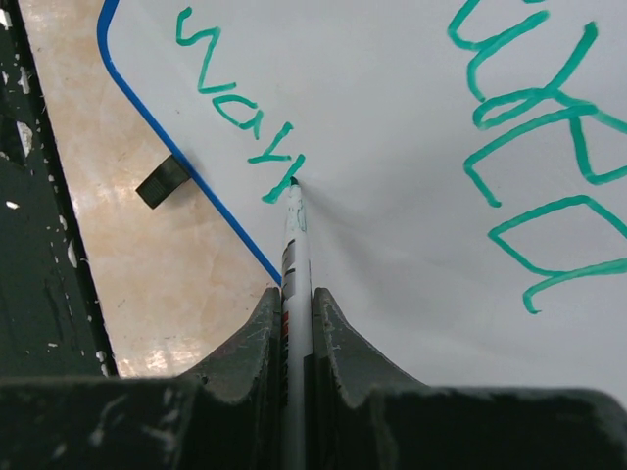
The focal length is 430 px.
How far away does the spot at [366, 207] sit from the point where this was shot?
0.174 m
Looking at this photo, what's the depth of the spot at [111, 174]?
0.230 m
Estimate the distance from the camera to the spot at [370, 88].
0.144 m
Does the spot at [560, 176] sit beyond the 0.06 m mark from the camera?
yes
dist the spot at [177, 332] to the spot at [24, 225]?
0.099 m
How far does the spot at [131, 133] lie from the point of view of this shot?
0.229 m
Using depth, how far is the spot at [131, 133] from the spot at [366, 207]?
0.140 m
